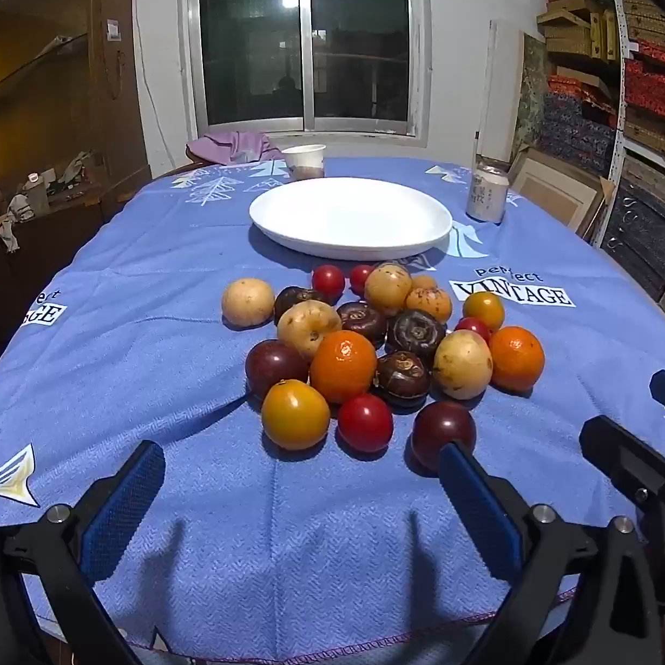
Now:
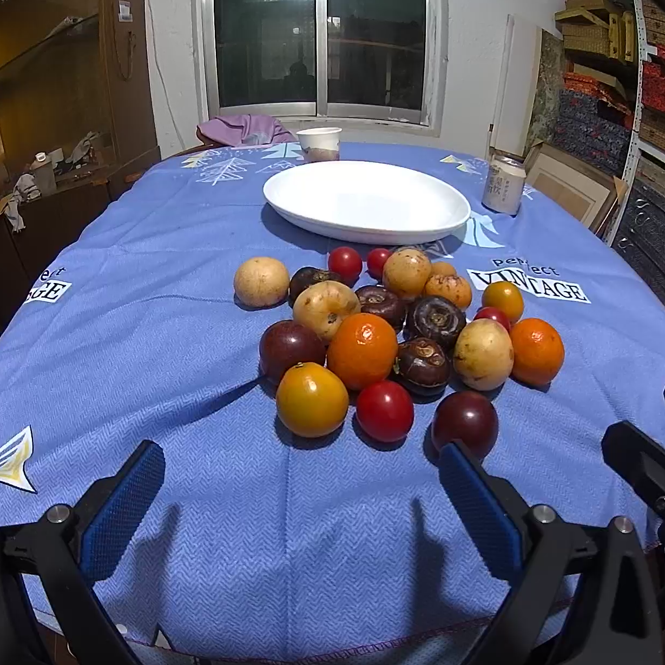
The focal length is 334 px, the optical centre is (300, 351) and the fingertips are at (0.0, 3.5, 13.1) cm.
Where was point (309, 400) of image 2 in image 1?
[292, 415]
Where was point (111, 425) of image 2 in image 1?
[108, 442]
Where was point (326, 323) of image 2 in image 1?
[308, 341]
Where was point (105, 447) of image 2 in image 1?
[103, 462]
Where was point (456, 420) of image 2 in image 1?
[435, 429]
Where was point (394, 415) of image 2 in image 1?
[374, 427]
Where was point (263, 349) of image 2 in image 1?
[249, 367]
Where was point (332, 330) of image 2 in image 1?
[314, 347]
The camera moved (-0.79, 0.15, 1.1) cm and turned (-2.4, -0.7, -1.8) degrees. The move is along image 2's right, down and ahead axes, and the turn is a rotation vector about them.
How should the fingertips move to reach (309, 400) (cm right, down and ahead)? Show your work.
In image 1: (292, 415)
Lens distortion: small
Corrected for the turn = (292, 415) rotated by (2.4, 0.7, 1.8) degrees = (294, 400)
Parallax in x = 294 - 309 = -15 px
Pixels from centre = 294 - 300 = -6 px
Depth = (focal length × move right - pixels from centre × move ahead) / parallax = (334 × (-0.79) - (-6) × 1.1) / (-15) = (-263.86 - (-6.6)) / (-15) = -257.26 / (-15) = 17.2 cm
Right of the camera = (x - centre x) × depth / focal length = (309 - 300) × 17.2 / 334 = 0.5 cm
Down from the camera = (y - centre y) × depth / focal length = (400 - 351) × 17.2 / 334 = 2.5 cm
From the fingertips = (right, down, depth) - fingertips = (0.5, 2.5, 17.2) - (0.0, 3.5, 13.1) = (0.5, -1.0, 4.1) cm
Would closing now pinch that exact spot? no
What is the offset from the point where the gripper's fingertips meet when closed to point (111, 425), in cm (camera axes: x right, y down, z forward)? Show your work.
In image 1: (108, 442)
Lens distortion: too large to triangulate
Depth ≈ 15.9 cm
Right of the camera ≈ -10.4 cm
Down from the camera ≈ 4.1 cm
From the fingertips = (right, down, depth) - fingertips = (-10.4, 4.1, 15.9) - (0.0, 3.5, 13.1) = (-10.4, 0.6, 2.8) cm
Would closing now pinch that exact spot? no
